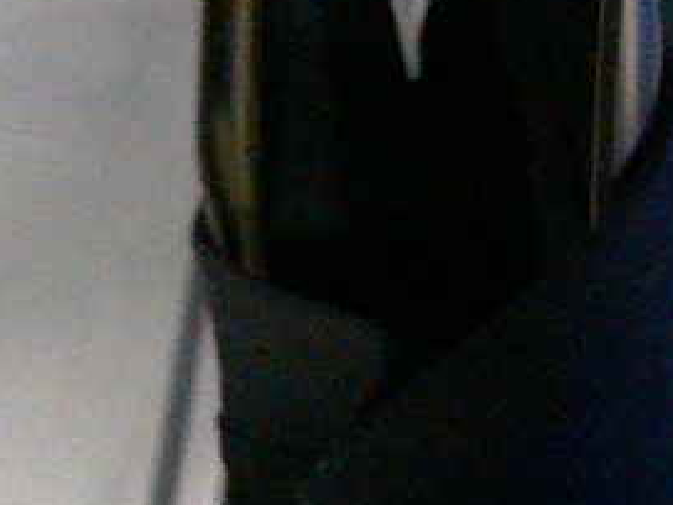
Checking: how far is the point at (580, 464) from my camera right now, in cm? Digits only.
6.2

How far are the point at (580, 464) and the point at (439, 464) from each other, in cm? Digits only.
0.9

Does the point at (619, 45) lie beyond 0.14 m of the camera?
No.

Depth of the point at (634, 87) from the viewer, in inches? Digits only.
3.2

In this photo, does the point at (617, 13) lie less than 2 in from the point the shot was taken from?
No.

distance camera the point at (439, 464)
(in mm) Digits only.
64

